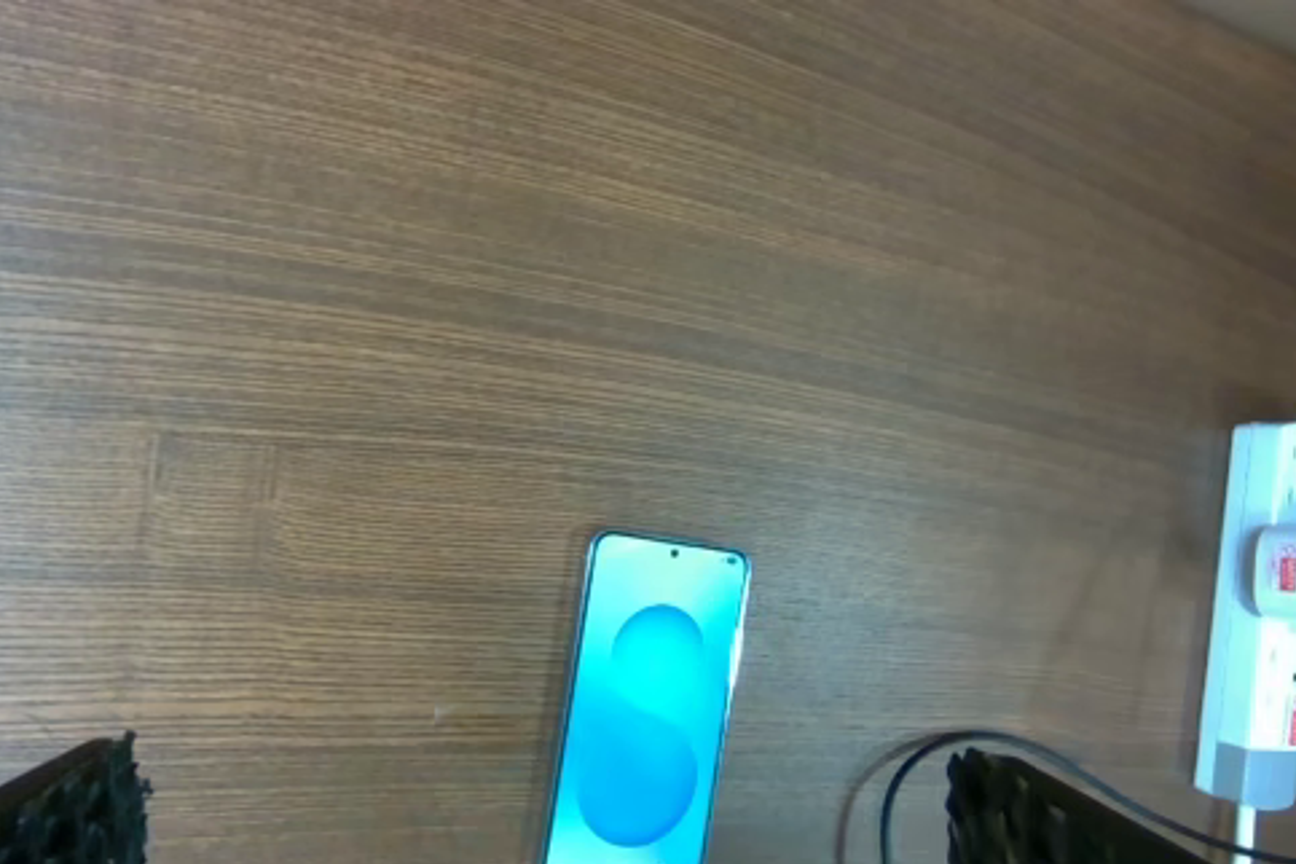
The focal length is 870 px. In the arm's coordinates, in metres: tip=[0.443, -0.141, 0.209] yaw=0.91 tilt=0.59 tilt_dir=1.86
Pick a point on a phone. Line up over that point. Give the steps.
Phone: at (666, 586)
Spot straight below the gripper: (332, 587)
Offset right in the image ~ 0.126 m
Offset up in the image ~ -0.002 m
Image right, in the arm's axes = (cos(yaw), sin(yaw)) = (cos(0.91), sin(0.91)) = (0.614, 0.790)
Image up, in the arm's axes = (-sin(yaw), cos(yaw)) = (-0.790, 0.614)
Move = offset right * image right + offset up * image up = 0.126 * (0.614, 0.790) + (-0.002) * (-0.790, 0.614) = (0.079, 0.098) m
Target = tip + move = (0.443, -0.141) + (0.079, 0.098) = (0.522, -0.043) m
Length of the move = sqrt(0.079**2 + 0.098**2) = 0.126 m
Lined up already (within 0.02 m)? 0.126 >= 0.02, so no
